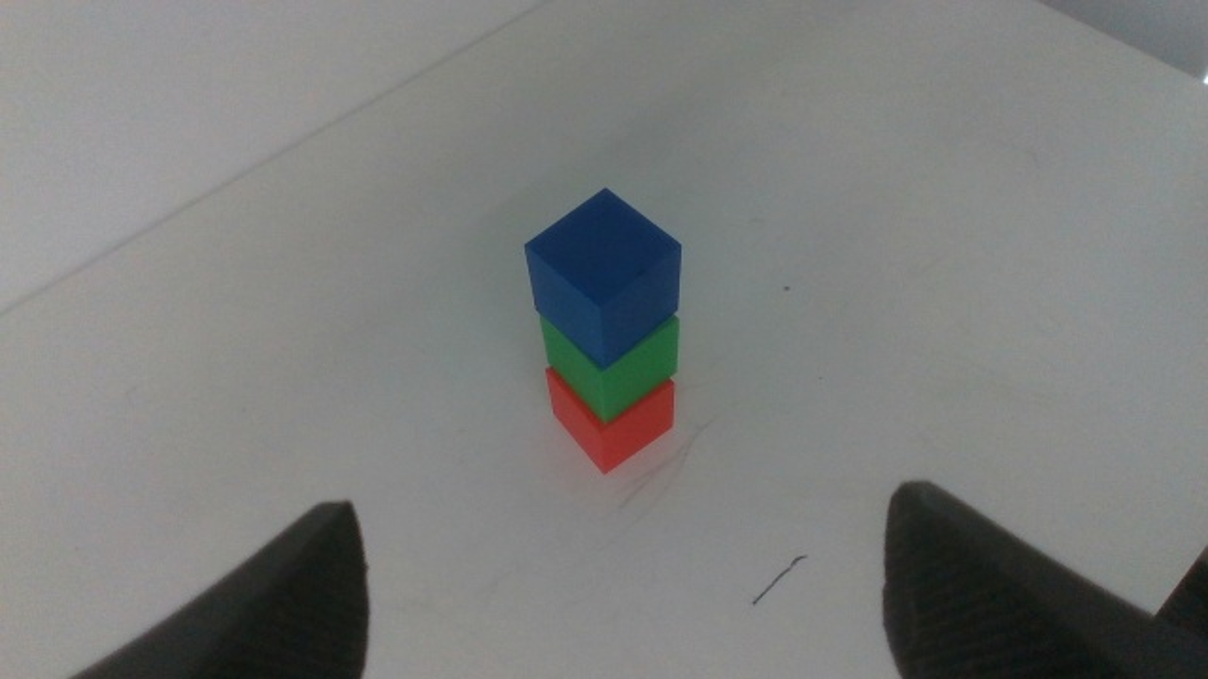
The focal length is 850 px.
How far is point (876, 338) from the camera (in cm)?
52.5
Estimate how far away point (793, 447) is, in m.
0.488
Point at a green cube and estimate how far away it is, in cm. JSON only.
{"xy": [610, 387], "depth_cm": 40.8}
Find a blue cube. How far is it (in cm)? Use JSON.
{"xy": [601, 257], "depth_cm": 36.2}
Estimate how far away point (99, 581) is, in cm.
47.6
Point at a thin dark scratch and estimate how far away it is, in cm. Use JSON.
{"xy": [799, 559], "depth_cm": 45.1}
